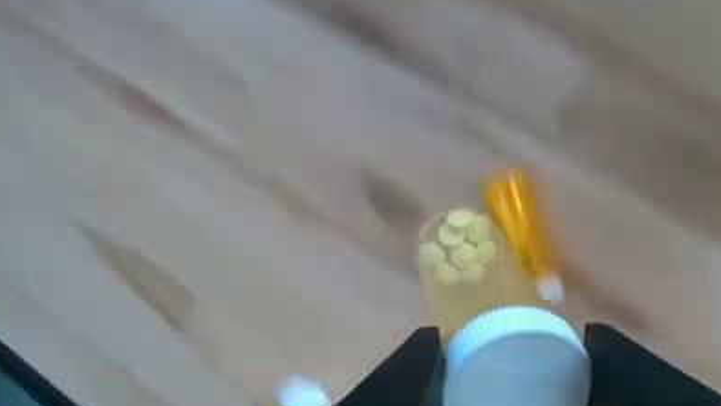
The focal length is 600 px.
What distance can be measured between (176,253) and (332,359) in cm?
12.4

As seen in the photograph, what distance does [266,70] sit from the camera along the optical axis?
0.354 meters

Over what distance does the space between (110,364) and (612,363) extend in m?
0.412

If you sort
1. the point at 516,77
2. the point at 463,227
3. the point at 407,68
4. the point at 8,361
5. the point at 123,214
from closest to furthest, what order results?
1. the point at 463,227
2. the point at 516,77
3. the point at 407,68
4. the point at 123,214
5. the point at 8,361

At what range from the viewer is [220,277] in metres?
0.379

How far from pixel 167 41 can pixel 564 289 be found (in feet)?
0.906

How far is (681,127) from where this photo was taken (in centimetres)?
25.2

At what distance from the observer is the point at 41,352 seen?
1.506 feet

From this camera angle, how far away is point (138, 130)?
1.317 ft

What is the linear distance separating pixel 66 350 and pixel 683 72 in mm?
433

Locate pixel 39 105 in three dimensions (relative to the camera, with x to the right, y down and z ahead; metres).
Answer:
(-0.211, -0.064, 0.441)

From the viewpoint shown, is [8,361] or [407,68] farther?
[8,361]

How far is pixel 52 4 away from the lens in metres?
0.428

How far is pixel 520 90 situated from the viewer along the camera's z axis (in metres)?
0.286

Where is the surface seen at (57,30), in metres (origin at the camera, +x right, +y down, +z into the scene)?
(-0.192, -0.111, 0.428)

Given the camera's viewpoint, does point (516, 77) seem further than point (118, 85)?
No

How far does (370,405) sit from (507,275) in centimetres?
9.1

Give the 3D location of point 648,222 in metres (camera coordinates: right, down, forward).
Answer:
(0.135, 0.008, 0.260)

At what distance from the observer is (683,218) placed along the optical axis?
253mm

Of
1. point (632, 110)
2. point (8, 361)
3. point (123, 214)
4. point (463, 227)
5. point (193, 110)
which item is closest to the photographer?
point (463, 227)

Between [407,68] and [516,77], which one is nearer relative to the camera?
[516,77]

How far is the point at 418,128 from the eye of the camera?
312 mm

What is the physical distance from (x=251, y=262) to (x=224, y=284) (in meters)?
0.026
